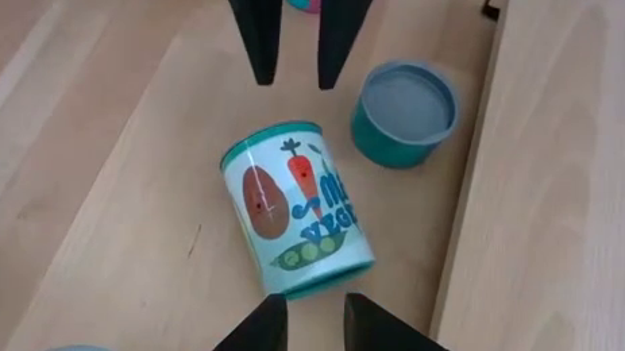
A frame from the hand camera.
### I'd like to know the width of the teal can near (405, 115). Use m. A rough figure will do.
0.06 m.

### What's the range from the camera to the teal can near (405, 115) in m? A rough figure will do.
0.28 m.

